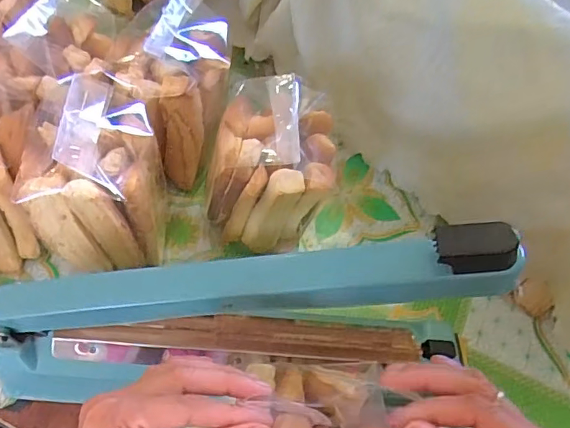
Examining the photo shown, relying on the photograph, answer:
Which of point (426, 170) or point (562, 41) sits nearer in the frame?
point (562, 41)

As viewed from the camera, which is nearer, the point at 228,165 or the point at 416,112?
the point at 228,165

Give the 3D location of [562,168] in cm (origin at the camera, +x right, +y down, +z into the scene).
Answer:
(23.0, -3.8, 42.4)

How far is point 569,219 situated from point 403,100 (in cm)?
19.9

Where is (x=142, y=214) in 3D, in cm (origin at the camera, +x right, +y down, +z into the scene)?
(-13.3, 0.1, 45.2)

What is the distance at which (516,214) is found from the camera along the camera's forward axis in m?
0.476

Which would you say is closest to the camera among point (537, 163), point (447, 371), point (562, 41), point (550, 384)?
point (447, 371)

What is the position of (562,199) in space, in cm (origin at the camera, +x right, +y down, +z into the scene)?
(23.5, -1.2, 43.2)

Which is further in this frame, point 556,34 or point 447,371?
point 556,34

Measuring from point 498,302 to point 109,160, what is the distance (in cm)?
43.1

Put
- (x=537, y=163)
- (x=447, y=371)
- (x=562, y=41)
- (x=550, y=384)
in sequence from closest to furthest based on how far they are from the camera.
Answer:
(x=447, y=371), (x=562, y=41), (x=537, y=163), (x=550, y=384)

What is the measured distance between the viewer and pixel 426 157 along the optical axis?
0.542 meters

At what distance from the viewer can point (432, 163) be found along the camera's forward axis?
21.15 inches

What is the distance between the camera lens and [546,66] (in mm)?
415

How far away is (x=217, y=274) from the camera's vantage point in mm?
333

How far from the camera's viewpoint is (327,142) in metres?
0.481

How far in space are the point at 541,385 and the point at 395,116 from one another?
0.312 m

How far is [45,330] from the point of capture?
37.5 centimetres

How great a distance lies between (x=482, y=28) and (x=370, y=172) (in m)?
0.222

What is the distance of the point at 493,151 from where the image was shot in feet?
1.566

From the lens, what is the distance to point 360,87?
0.563m

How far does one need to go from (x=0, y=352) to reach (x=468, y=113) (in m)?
0.468
